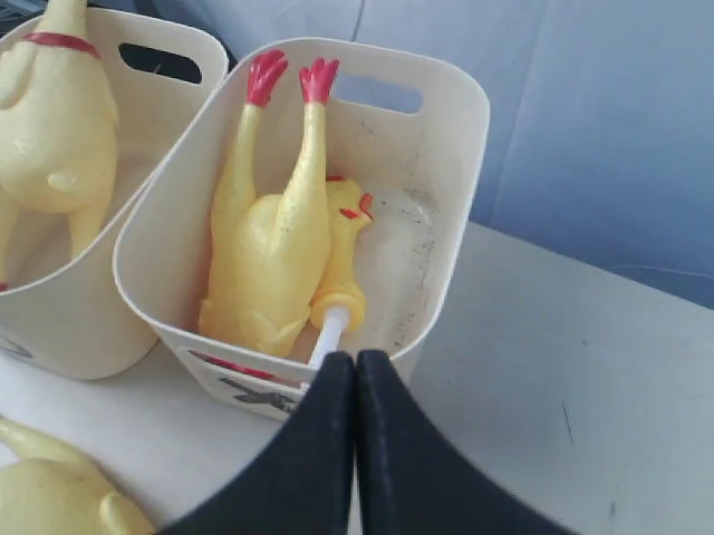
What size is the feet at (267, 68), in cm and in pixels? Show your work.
Actual span ≈ 4.1 cm
Opposite edges: (250, 103), (277, 49)
Span in pixels = √((277 - 250)² + (103 - 49)²) = 60 px
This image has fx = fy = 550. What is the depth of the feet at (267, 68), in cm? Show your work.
Distance from the camera = focal length × actual span / span in pixels = 550 × 4.1 / 60 = 37.6 cm
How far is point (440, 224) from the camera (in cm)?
45.9
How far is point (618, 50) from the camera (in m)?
0.433
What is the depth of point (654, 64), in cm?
42.7
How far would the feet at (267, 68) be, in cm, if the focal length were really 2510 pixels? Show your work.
Distance from the camera = focal length × actual span / span in pixels = 2510 × 4.1 / 60 = 171.5 cm
